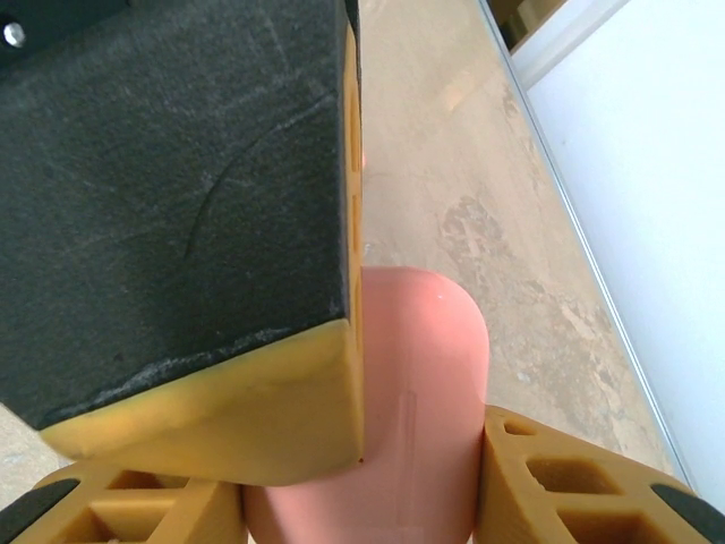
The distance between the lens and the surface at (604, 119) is 568 mm.
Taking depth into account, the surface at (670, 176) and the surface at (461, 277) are 309 mm apart.
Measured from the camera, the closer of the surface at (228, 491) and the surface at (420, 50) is the surface at (228, 491).
